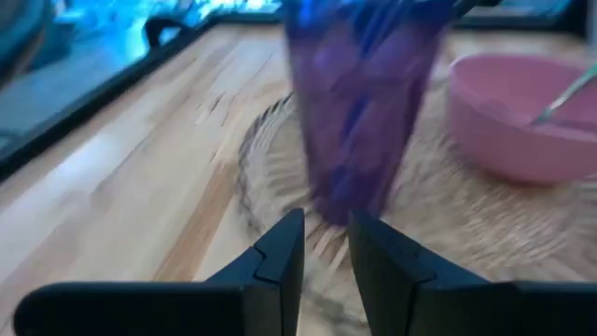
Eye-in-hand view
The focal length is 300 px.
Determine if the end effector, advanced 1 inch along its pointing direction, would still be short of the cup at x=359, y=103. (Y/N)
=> Y
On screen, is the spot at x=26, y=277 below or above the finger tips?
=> below
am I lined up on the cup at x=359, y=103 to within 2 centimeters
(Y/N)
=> N
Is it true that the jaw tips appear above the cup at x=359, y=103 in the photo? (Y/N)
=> N
